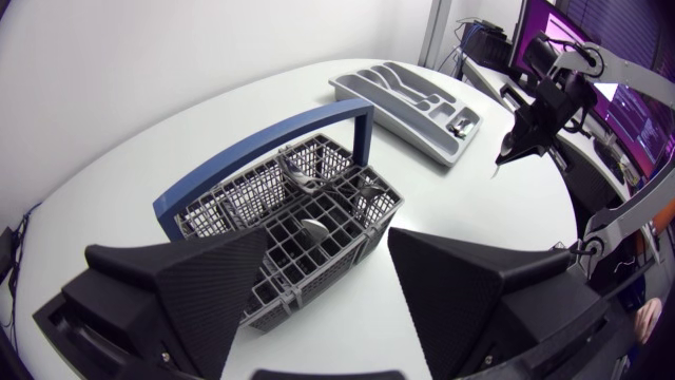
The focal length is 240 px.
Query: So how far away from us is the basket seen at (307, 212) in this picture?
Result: 234 millimetres.
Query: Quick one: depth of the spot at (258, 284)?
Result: 183 millimetres.
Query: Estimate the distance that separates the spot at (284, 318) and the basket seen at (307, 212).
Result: 137 millimetres.
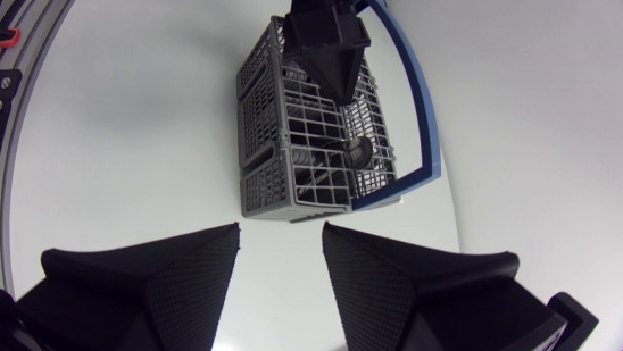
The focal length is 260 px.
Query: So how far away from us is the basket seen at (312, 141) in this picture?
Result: 239 millimetres.
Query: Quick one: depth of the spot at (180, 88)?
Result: 289 millimetres.
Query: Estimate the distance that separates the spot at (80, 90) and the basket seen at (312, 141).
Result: 287 millimetres.
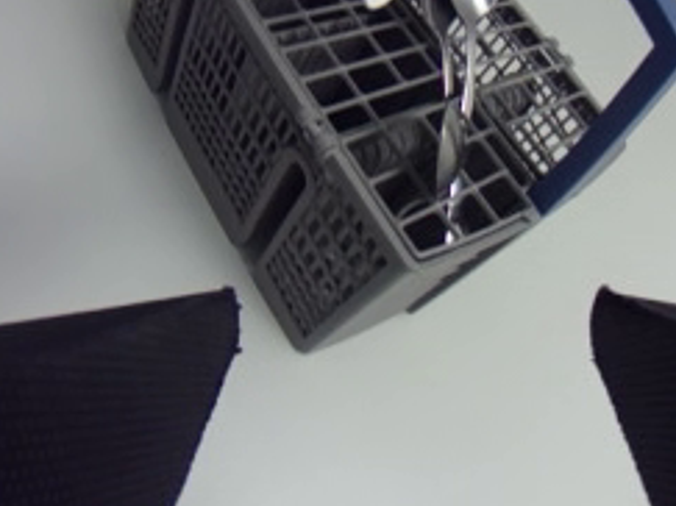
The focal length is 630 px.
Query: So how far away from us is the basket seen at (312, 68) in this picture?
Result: 235 millimetres.
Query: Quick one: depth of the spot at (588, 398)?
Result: 353 millimetres.
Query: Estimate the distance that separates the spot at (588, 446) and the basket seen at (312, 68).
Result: 263 millimetres.
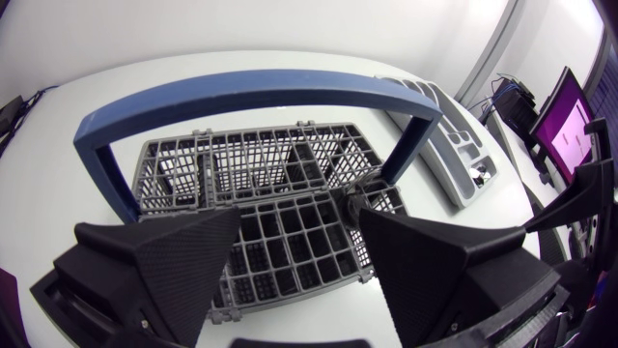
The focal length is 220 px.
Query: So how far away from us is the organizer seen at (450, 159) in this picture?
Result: 402 millimetres.
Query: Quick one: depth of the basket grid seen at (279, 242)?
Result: 143 millimetres.
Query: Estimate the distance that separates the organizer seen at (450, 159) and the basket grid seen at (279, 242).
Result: 436 millimetres.
